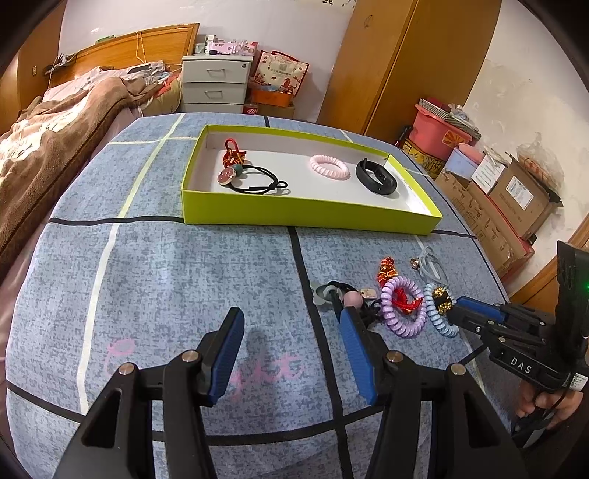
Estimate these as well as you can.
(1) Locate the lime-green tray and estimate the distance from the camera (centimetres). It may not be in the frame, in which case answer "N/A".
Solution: column 306, row 214, 18.4 centimetres
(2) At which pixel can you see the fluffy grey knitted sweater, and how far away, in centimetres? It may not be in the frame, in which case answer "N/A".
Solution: N/A
